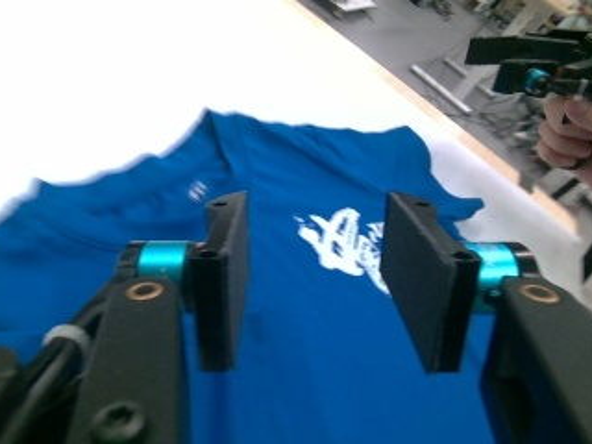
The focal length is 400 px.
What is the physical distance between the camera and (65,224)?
0.178 m

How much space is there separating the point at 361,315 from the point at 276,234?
6.9 cm

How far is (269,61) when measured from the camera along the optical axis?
0.392 meters

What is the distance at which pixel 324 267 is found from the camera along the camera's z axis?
244 millimetres

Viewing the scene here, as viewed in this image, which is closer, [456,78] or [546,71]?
[546,71]

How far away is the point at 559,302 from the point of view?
70 mm

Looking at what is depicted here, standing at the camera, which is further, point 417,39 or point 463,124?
point 417,39

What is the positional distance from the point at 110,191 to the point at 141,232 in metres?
0.030

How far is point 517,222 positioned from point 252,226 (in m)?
0.301

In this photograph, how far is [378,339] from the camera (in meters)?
0.227

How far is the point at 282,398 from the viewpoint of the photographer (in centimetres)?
17.8

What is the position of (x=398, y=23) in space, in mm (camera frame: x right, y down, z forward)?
(789, -1535, 3113)

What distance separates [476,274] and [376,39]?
284.6cm

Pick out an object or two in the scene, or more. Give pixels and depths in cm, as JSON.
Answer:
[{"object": "shirt", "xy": [278, 185], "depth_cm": 27.1}]

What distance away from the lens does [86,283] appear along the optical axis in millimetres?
170

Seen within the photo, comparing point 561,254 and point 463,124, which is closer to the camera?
point 561,254

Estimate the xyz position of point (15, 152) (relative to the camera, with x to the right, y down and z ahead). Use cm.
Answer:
(-14.4, -3.6, 20.0)

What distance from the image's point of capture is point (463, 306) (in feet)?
0.264
